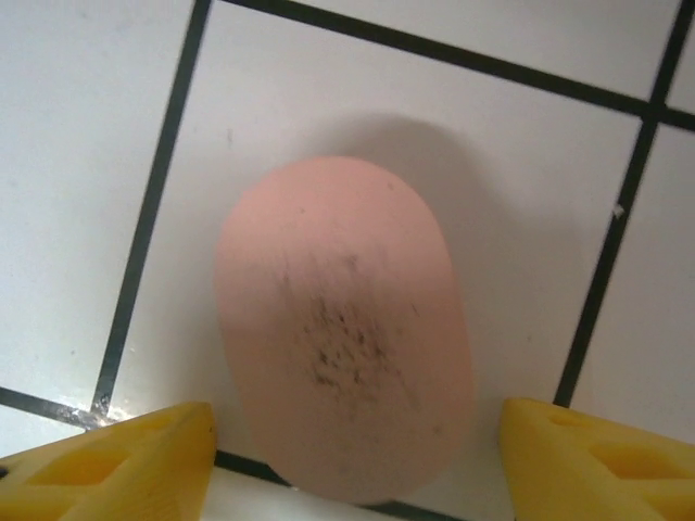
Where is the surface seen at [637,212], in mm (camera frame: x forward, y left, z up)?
(92, -63, 11)

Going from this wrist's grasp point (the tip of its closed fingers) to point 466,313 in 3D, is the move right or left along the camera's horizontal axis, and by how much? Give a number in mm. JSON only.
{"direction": "right", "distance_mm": 24}

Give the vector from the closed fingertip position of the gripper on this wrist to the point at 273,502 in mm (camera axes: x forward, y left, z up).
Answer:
(4, 19, -20)

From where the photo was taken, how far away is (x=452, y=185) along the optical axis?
0.09 meters

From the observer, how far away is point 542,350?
0.308 feet

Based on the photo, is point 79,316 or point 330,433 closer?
point 330,433

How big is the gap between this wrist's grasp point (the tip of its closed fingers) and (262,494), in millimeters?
28

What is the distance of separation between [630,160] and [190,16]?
9.9cm

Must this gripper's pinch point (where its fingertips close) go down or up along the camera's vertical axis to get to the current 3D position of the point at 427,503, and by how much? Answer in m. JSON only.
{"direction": "down", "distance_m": 0.019}

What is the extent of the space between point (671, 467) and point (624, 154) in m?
0.06

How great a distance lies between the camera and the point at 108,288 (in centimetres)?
9.5

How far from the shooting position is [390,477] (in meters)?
0.07

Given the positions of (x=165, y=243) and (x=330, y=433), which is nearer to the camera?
(x=330, y=433)

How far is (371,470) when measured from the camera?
75 mm

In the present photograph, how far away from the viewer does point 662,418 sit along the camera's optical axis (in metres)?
0.09

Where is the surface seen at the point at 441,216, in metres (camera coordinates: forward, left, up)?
(0.093, -0.020, 0.010)

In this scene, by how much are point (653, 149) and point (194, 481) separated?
11.7cm

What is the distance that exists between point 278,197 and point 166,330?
0.05 m

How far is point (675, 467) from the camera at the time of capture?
0.208ft

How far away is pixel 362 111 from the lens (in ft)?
0.30

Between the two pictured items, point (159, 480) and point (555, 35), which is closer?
point (159, 480)

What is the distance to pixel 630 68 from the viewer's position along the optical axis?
0.09 m

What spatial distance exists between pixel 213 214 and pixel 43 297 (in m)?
0.04

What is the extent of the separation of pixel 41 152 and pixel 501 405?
116 mm

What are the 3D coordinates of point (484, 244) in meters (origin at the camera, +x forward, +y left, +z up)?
(0.093, -0.030, 0.004)
